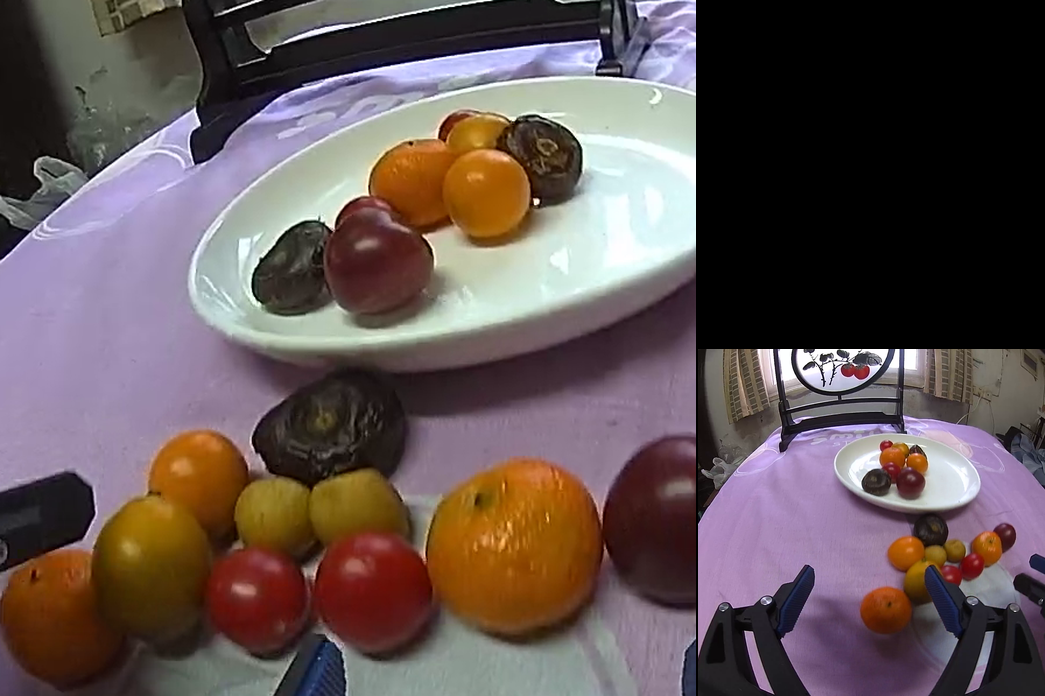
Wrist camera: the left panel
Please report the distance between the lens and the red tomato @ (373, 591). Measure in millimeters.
I'd estimate 163 mm.
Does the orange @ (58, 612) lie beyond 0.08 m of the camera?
Yes.
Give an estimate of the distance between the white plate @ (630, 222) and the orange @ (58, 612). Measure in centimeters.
Just about 25.8 cm.
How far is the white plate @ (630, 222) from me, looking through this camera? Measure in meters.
Its depth is about 0.282 m.
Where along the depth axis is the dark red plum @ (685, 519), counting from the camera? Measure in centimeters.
Approximately 13.9 cm.
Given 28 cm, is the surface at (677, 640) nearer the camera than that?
Yes.
